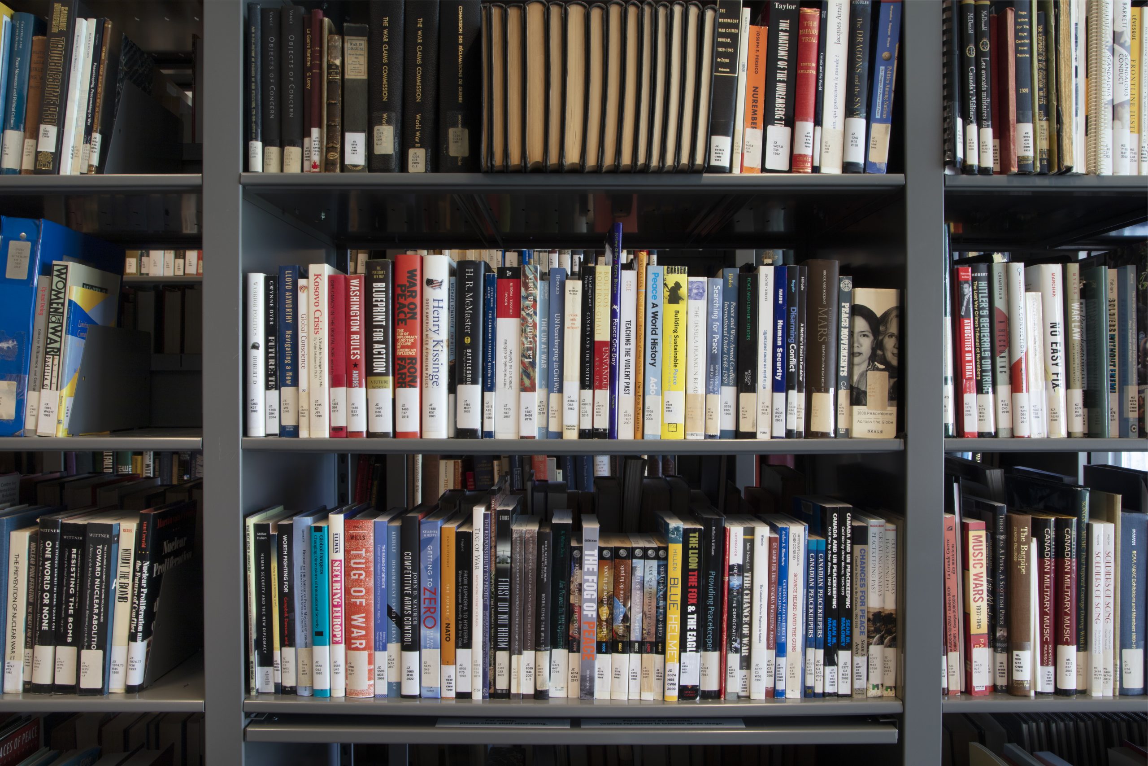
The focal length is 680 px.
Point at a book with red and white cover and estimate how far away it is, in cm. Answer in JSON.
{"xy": [408, 345], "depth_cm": 87.9}
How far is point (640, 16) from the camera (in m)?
0.853
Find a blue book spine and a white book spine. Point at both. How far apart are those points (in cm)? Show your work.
Blue book spine: pixel (428, 606), depth ~ 87.9 cm
White book spine: pixel (434, 345), depth ~ 88.2 cm
Gap across the image ~ 34.1 cm
Depth gap = 88.2 - 87.9 = 0.3 cm
Straight-line distance = sqrt(gap across the image**2 + depth gap**2) = sqrt(34.1**2 + 0.3**2) = 34.1 cm
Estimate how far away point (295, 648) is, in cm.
88.0
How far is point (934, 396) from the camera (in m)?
0.867
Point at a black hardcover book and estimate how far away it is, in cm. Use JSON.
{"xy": [712, 600], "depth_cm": 88.2}
